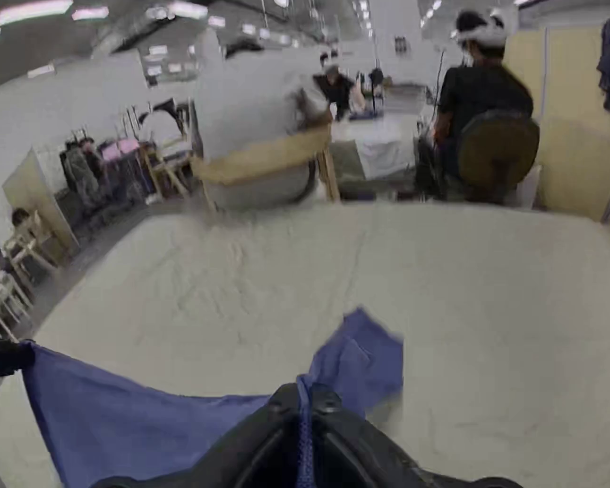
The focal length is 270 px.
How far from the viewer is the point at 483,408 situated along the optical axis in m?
0.28

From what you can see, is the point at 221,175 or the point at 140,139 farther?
the point at 140,139

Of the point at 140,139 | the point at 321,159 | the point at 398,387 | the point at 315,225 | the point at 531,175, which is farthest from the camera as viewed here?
the point at 140,139

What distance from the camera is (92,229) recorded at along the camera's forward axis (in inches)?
116.64

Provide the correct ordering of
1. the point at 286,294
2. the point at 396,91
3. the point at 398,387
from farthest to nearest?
1. the point at 396,91
2. the point at 286,294
3. the point at 398,387

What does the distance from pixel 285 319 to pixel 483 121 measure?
42.49 inches

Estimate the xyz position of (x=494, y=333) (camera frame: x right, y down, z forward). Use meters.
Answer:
(0.331, 0.148, 0.373)

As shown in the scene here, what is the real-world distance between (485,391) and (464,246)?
38.0 centimetres

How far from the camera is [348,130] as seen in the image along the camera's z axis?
6.302 feet

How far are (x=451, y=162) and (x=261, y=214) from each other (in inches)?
35.11

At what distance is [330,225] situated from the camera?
0.77 meters

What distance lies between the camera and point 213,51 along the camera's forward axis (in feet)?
20.25

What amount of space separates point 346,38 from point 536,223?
6171 millimetres

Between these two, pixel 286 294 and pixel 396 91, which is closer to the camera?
pixel 286 294

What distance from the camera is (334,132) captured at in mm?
1926

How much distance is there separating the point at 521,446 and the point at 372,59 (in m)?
6.51

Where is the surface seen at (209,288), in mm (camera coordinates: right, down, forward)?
(-237, 106, 628)

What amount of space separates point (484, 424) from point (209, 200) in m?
1.12

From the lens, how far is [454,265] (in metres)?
0.54

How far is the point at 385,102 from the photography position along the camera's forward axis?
514.0cm

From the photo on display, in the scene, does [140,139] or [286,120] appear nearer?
[286,120]

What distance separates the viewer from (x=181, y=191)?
9.775 ft

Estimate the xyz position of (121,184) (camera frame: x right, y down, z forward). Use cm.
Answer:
(-261.8, -90.9, 322.5)
